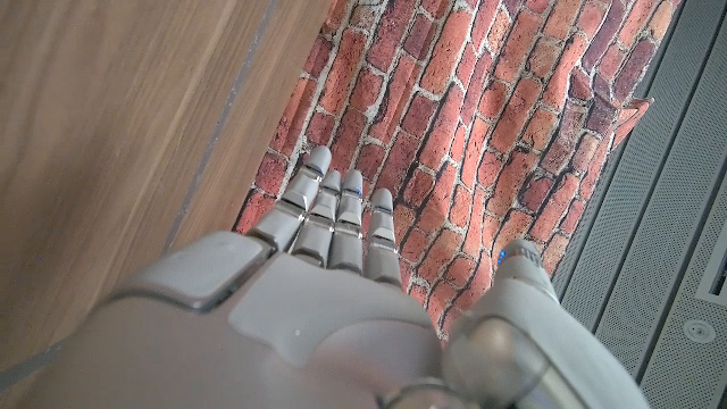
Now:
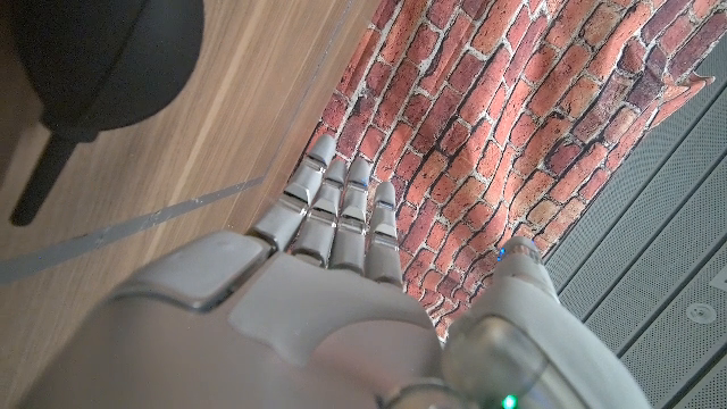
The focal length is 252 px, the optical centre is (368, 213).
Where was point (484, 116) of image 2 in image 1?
[447, 159]
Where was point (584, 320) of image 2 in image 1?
hidden
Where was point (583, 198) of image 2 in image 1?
[565, 232]
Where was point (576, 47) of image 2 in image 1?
[525, 80]
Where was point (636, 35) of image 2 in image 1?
[578, 65]
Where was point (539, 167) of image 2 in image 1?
[513, 206]
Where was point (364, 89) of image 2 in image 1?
[305, 144]
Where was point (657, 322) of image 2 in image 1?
[658, 347]
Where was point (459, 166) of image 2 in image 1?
[429, 218]
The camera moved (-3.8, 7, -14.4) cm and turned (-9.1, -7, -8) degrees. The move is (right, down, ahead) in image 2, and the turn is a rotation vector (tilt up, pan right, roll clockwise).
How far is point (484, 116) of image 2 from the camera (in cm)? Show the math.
In image 1: (447, 159)
Lens distortion: small, but non-square pixels can throw off triangulation
Depth by eye ≈ 70.7 cm
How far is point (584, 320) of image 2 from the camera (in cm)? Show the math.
In image 1: hidden, so can't triangulate
Depth by eye ≈ 129.5 cm
